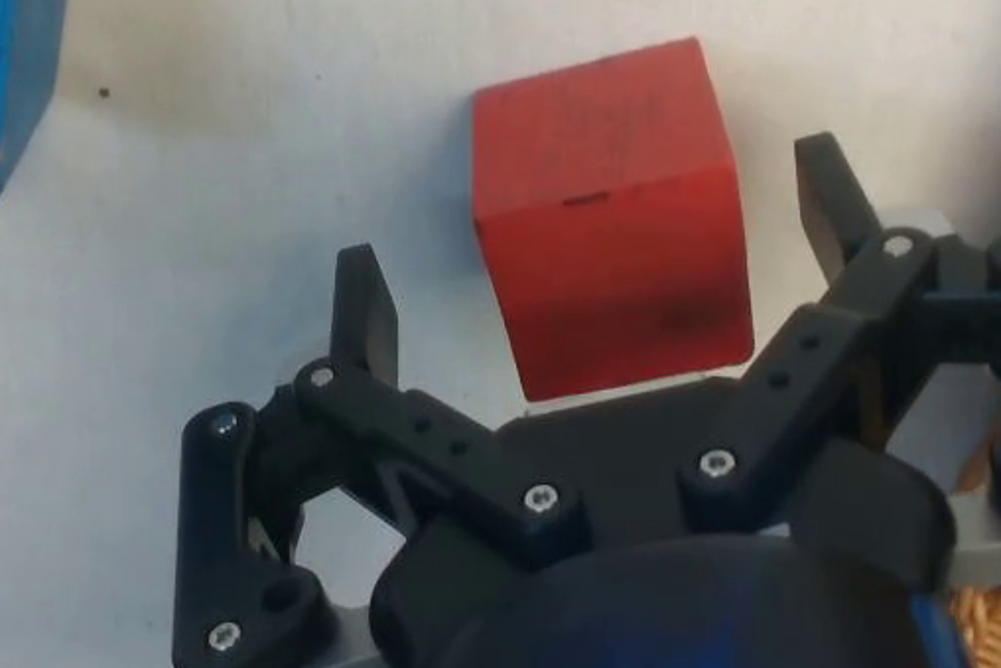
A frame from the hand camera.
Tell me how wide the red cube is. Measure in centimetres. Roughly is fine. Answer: Around 5 cm.
